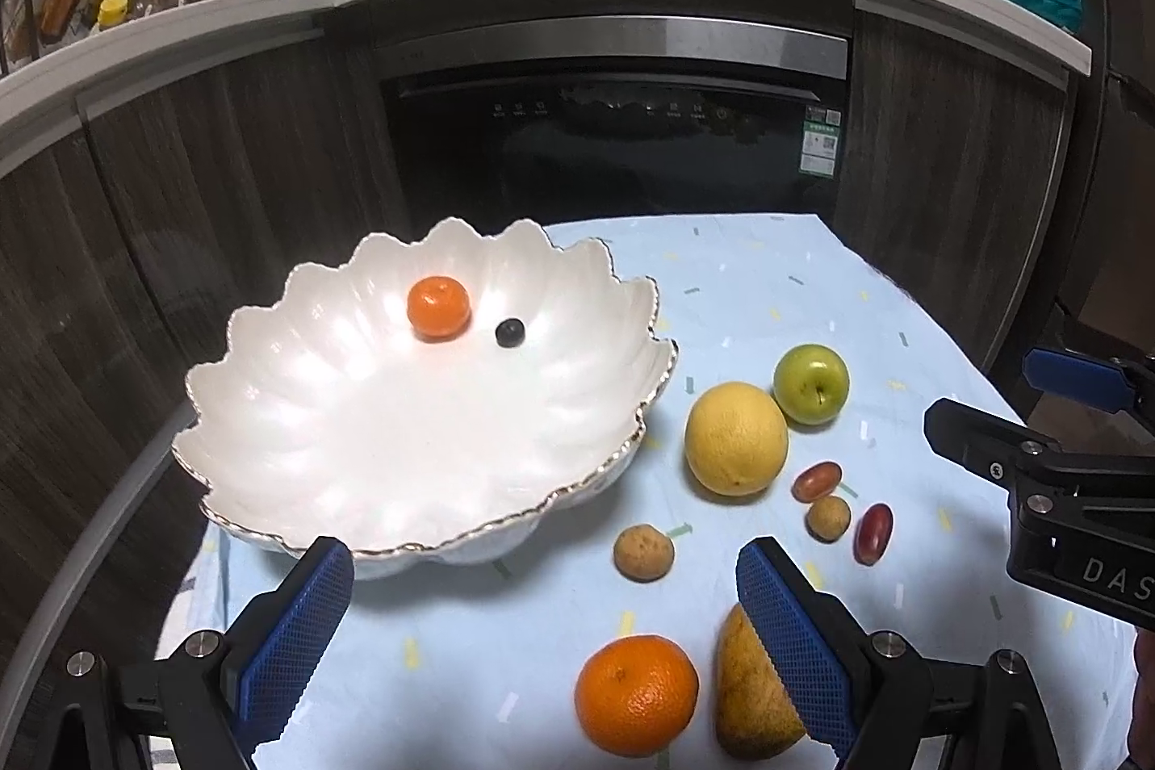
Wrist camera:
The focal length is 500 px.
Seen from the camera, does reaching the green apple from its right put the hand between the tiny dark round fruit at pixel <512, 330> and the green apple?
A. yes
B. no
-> B.
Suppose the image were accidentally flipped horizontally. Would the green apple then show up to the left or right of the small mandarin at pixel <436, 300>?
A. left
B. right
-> A.
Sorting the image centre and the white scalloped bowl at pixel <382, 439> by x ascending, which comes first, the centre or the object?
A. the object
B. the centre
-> A.
